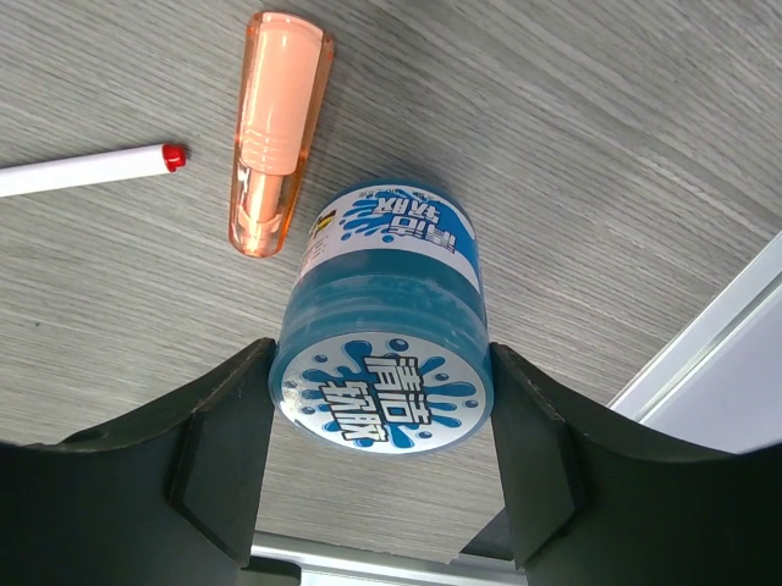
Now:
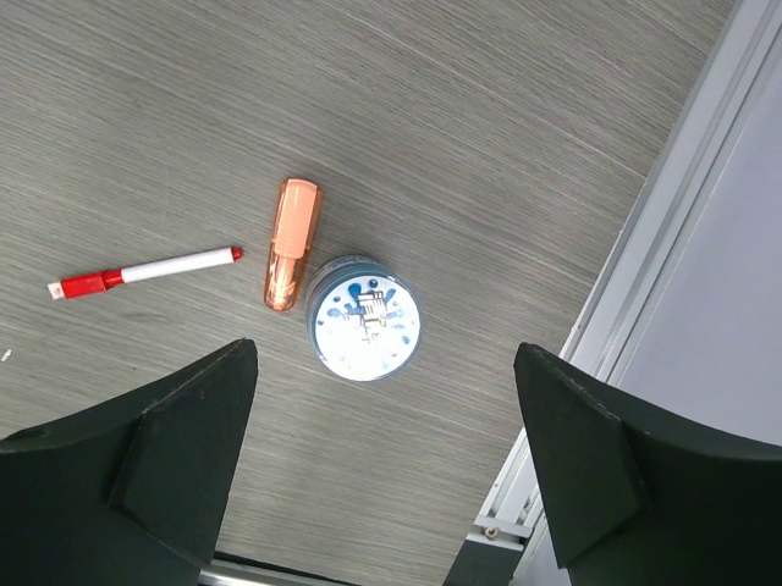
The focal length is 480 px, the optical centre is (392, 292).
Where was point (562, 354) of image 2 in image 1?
[685, 329]
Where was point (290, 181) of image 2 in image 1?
[269, 17]
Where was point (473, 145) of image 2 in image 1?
out of view
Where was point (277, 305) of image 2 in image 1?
[252, 251]
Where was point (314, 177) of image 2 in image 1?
[320, 10]
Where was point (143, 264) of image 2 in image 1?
[14, 166]
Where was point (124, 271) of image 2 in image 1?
out of view
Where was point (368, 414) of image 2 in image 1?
hidden
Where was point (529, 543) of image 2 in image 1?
hidden
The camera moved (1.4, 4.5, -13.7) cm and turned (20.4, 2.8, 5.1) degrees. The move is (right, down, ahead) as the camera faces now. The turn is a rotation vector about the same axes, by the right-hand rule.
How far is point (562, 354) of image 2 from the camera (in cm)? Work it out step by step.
In image 1: (685, 329)
Lens distortion: small
Without the rotation = (685, 329) rotated by (-20.4, -2.8, -5.1) degrees = (687, 481)
Shift in y = 481 - 354 = 127 px
Pixels from centre = 481 - 292 = 189 px
Depth = (focal length * move down - pixels from centre * move ahead) / shift = (480 * 4.5 - 189 * (-13.7)) / 127 = (2160 - (-2589.3)) / 127 = 4749.3 / 127 = 37.4 cm
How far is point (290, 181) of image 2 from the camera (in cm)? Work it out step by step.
In image 1: (269, 17)
Lens distortion: small
Without the rotation = (269, 17) rotated by (-20.4, -2.8, -5.1) degrees = (245, 221)
Shift in x = 245 - 290 = -45 px
Pixels from centre = 245 - 392 = -147 px
Depth = (focal length * move right - pixels from centre * move ahead) / shift = (480 * 1.4 - (-147) * (-13.7)) / (-45) = (672 - 2013.9) / (-45) = -1341.9 / (-45) = 29.8 cm
